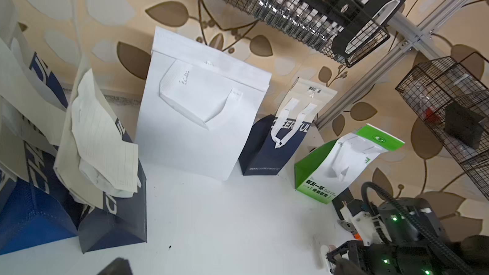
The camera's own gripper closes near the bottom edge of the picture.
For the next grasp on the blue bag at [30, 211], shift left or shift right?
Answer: Going by the photo, left.
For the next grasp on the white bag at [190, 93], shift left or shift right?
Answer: Going by the photo, left.
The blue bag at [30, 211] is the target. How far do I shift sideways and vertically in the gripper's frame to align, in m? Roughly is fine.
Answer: The gripper should go 0.26 m to the left and 0.10 m down.
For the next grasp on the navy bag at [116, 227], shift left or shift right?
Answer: Going by the photo, left.
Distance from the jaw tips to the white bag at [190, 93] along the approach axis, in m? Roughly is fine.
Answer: That'd be 0.34 m.
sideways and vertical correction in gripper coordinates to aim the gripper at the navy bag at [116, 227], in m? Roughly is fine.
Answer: To center the navy bag at [116, 227] on the tool axis, the gripper moves 0.17 m to the left and 0.15 m down.
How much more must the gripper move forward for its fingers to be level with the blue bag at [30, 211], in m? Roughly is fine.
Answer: Roughly 0.14 m.
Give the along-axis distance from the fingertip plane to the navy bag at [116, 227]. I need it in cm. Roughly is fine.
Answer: Something like 17 cm.
